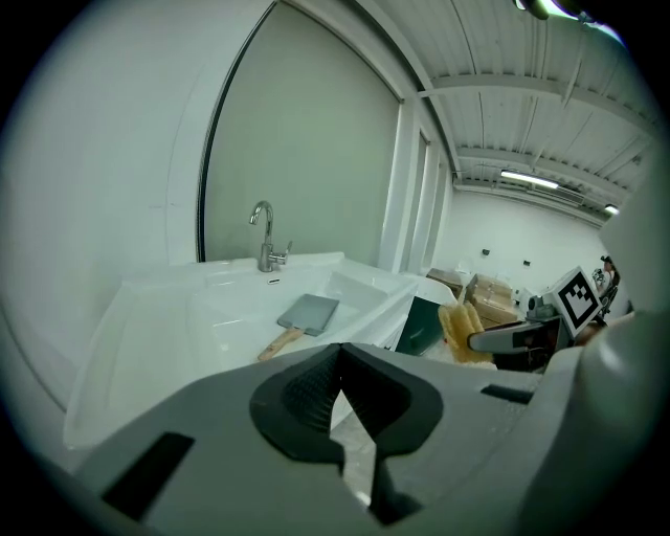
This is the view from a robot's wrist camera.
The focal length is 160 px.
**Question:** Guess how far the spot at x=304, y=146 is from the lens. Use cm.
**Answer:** 75.1 cm

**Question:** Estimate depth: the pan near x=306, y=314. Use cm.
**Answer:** 59.1 cm

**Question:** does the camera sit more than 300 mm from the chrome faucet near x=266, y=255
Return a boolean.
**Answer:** true

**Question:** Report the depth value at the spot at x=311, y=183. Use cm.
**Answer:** 86.6 cm

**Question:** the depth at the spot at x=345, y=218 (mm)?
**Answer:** 1170 mm

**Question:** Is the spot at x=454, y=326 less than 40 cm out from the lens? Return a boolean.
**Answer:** true

